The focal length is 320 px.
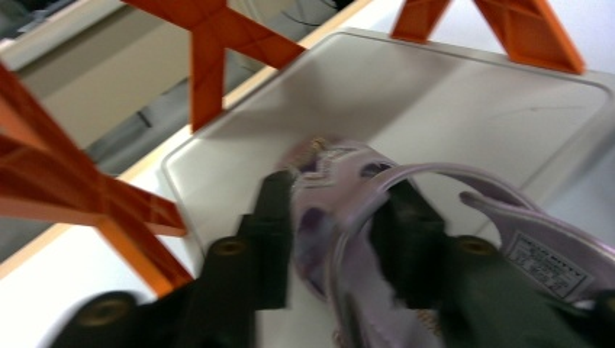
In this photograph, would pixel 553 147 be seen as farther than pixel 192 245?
No

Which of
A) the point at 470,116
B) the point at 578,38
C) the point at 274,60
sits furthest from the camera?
the point at 274,60

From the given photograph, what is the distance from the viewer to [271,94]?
0.306m

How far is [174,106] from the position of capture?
214.6cm

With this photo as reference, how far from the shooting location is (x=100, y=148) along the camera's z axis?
6.838 feet

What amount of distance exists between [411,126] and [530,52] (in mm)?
82

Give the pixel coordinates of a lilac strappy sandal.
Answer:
(341, 189)

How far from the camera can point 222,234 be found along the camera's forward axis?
0.204 meters

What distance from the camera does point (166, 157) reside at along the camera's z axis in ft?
0.981

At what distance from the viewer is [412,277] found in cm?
7.7

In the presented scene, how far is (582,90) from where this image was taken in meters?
0.171

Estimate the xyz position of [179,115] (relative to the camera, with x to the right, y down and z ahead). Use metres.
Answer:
(-0.838, -0.385, 2.050)

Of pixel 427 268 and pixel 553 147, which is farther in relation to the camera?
pixel 553 147

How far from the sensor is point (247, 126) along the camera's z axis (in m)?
0.282

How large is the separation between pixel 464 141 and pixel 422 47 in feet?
0.383

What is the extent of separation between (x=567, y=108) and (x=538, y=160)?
0.040 metres

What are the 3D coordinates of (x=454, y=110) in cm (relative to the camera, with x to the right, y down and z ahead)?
(9.4, -4.0, 20.0)

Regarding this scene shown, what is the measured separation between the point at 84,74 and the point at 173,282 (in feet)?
6.249
